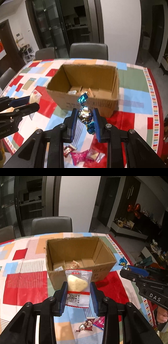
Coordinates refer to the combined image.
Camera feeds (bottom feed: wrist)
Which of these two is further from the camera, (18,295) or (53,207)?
(53,207)

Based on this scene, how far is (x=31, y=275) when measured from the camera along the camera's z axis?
0.32 m

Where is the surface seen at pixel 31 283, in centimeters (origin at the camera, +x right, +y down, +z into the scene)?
(-24.0, 10.9, 29.6)

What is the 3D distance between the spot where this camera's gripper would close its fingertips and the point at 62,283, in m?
0.15

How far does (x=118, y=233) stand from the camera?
2.36 meters

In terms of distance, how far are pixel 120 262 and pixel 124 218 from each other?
2.78 meters

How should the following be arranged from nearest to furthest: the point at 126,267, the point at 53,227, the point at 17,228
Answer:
the point at 126,267 → the point at 53,227 → the point at 17,228

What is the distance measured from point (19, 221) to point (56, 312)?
5.474ft

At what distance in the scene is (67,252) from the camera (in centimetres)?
35.7

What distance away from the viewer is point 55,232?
629mm

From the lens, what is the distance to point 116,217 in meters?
2.18

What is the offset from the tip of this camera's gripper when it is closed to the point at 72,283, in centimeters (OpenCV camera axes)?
(-0.9, -0.5, -1.1)

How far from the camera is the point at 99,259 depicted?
0.39 m

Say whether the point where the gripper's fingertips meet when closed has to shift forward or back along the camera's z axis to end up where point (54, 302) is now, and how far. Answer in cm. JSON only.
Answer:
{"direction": "back", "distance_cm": 6.0}

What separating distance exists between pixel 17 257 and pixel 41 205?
9.969 ft

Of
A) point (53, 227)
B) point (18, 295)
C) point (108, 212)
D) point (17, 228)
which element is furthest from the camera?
point (108, 212)

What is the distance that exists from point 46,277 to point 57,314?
1.032ft

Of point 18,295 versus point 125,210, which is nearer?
point 18,295

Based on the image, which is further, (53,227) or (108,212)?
(108,212)

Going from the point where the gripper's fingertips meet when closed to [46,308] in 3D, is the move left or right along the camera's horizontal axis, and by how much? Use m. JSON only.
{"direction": "left", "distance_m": 0.025}

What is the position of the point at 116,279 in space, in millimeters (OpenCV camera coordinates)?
(179, 102, 400)

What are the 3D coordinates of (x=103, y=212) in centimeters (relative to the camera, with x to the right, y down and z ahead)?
(82.0, -192.7, 275.6)

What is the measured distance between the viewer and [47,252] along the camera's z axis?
0.24 meters

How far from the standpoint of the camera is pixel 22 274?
31.3 centimetres

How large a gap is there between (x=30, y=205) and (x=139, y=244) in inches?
177.21

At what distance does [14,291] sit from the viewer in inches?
9.55

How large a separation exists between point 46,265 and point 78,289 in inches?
5.22
